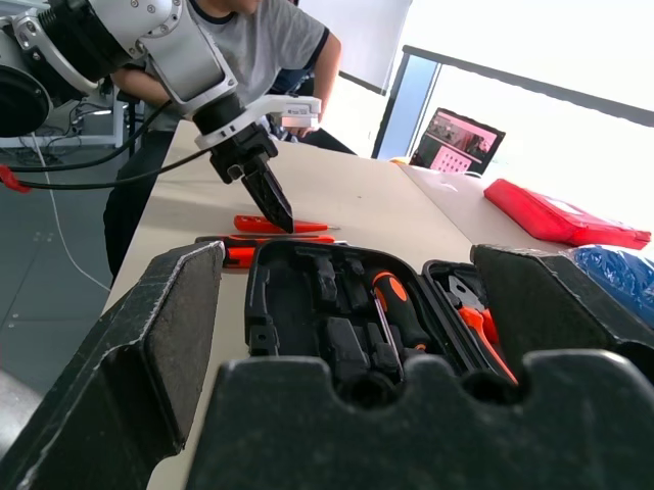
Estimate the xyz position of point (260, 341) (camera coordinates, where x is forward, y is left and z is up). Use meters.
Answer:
(0.236, 0.037, -0.058)

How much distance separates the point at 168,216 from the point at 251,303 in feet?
0.549

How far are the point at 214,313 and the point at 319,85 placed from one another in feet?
4.493

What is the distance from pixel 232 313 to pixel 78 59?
21.5cm

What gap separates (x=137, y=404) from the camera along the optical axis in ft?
0.193

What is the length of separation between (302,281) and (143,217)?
0.535ft

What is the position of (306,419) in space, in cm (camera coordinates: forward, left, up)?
(4.4, 0.2, -1.9)

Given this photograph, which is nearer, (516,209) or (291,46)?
(516,209)

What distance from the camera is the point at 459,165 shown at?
1.093 metres

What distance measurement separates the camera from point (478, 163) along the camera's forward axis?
1.028 meters

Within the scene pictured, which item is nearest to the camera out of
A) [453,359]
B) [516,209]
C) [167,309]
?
[167,309]

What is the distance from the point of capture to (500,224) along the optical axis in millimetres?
633

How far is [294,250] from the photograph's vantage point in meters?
0.336

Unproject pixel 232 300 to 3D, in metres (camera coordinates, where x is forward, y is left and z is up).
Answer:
(0.300, 0.067, -0.043)

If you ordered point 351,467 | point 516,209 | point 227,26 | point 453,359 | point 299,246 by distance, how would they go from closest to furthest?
point 351,467, point 453,359, point 299,246, point 516,209, point 227,26

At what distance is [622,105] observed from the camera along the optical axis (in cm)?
70.2

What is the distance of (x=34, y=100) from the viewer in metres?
0.282

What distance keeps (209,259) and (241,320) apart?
201mm

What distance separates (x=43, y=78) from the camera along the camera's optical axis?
11.35 inches

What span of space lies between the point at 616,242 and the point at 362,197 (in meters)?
0.405

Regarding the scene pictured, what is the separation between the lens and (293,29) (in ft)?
3.797

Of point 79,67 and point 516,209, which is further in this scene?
point 516,209
